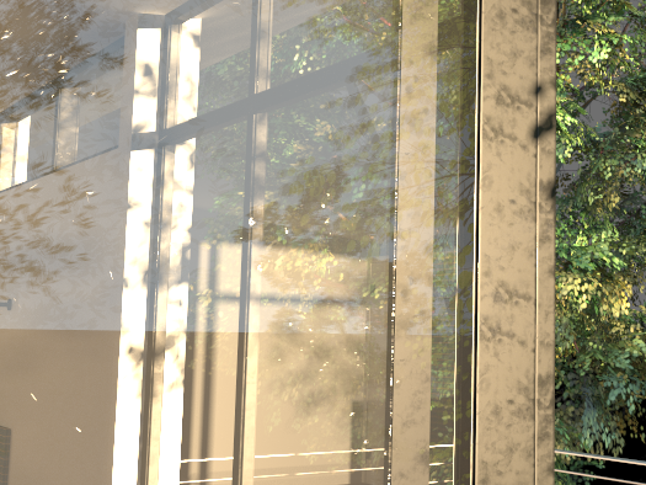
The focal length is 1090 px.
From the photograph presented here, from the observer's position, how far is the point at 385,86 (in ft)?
6.81

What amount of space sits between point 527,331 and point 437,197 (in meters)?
0.34

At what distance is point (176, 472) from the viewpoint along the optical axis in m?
1.84

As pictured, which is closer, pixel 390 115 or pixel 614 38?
pixel 390 115

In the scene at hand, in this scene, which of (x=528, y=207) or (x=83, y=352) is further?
(x=528, y=207)

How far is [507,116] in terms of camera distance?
2207mm

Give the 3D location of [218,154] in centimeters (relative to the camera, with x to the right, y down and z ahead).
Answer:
(-18, -15, 190)

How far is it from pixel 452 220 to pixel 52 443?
84cm

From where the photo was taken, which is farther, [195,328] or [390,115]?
[390,115]

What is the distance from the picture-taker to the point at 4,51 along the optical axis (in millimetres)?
1747

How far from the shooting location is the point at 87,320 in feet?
5.85

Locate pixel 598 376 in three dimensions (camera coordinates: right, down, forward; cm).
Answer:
(227, 111, 884)

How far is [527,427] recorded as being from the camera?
218 centimetres

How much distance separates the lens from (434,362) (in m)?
2.09

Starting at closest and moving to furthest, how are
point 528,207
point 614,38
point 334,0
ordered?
point 334,0
point 528,207
point 614,38

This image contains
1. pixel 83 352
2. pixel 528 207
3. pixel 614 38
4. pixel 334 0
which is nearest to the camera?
pixel 83 352

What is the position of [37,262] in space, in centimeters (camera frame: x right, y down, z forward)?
(-43, 3, 175)

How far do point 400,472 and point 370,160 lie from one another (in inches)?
22.9

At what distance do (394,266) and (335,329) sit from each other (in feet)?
0.56

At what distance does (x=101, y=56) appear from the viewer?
182 centimetres

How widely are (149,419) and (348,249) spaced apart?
46 cm

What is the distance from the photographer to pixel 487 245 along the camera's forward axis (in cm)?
216

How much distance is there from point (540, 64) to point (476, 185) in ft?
1.04
